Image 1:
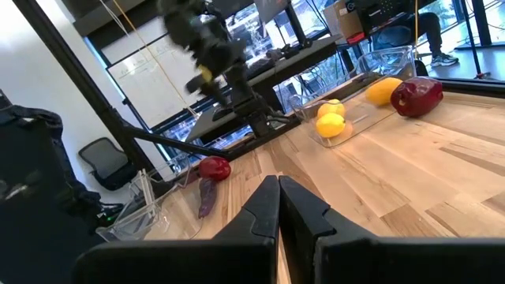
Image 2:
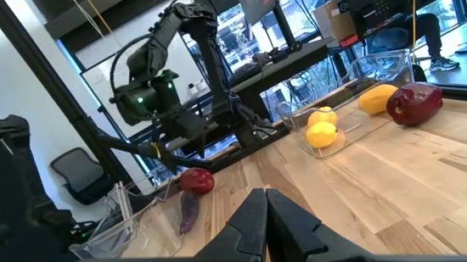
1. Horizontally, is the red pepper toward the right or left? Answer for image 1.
right
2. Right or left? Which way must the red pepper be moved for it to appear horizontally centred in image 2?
left
